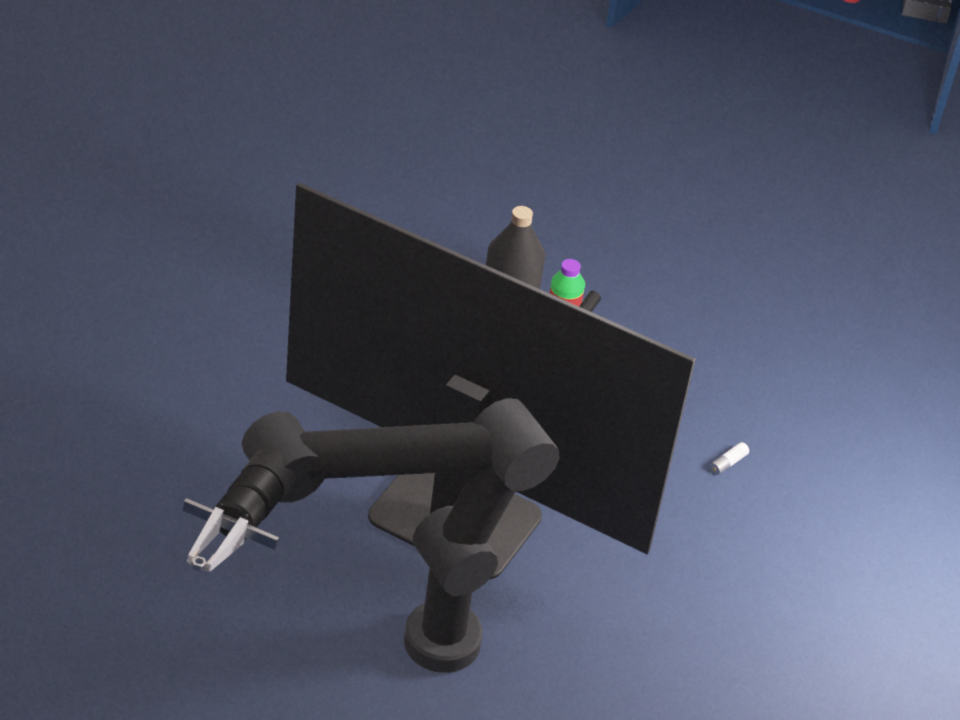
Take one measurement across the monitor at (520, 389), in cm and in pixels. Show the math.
Real size ≈ 59.7 cm
Opposite edges: (291, 287), (671, 456)
Apparent size = √((671 - 291)² + (456 - 287)²) = 416 px
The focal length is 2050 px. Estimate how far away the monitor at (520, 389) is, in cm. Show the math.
Distance from the camera = focal length × real size / apparent size = 2050 × 59.7 / 416 = 294.2 cm
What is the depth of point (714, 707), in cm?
280.8
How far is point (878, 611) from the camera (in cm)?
296.6
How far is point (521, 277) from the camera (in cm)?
308.6
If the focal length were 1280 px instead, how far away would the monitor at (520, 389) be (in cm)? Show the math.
Distance from the camera = focal length × real size / apparent size = 1280 × 59.7 / 416 = 183.7 cm
